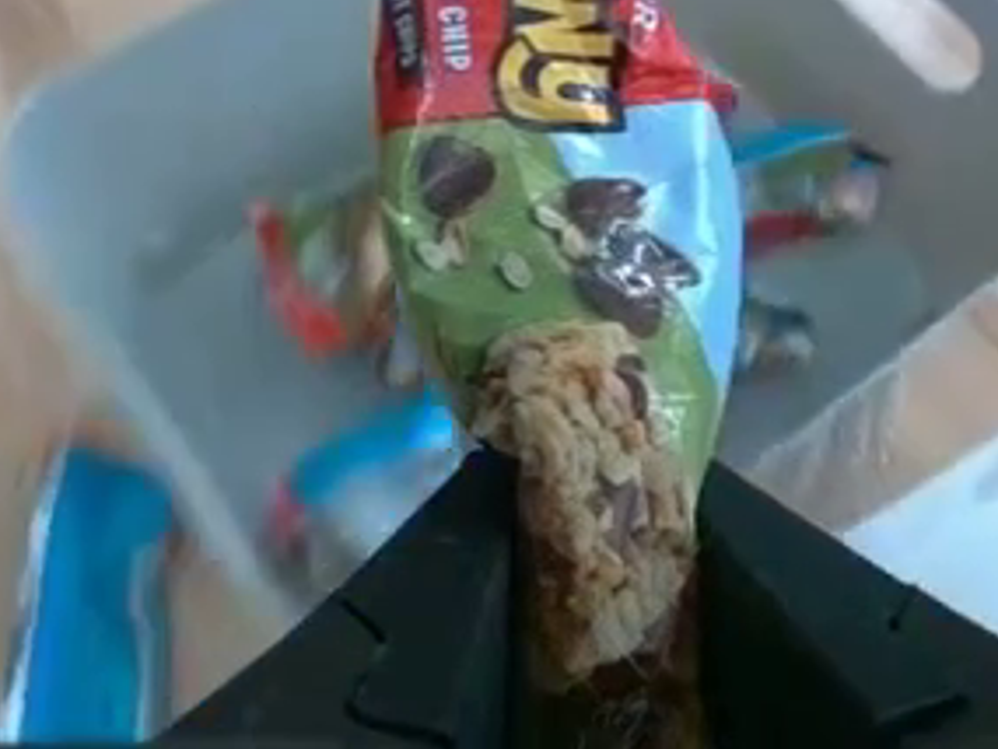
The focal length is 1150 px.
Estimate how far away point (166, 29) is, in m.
0.224
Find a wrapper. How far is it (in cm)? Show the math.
Position in the image: (558, 194)
Edge pixels: (436, 375), (733, 351)
Size in pixels = √((733 - 436)² + (375 - 351)²) = 298 px
Actual size ≈ 2.6 cm
Distance from the camera = focal length × actual size / size in pixels = 1150 × 2.6 / 298 = 10.0 cm
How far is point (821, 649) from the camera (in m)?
0.068
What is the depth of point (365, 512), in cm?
24.1
